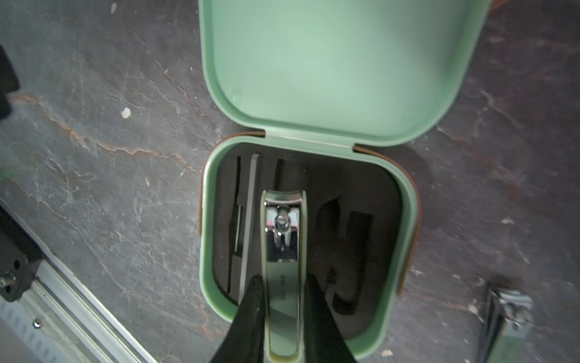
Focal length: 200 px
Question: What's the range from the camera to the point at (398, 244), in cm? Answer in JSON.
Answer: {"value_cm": 10.0}

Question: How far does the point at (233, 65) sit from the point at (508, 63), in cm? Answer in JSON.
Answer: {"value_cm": 12.5}

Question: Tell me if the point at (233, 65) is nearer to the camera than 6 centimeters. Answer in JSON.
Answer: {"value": false}

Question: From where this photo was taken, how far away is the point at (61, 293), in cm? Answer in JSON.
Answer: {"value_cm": 19.2}

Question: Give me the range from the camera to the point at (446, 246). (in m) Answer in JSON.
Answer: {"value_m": 0.109}

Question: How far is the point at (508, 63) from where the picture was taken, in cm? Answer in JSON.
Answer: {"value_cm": 9.1}

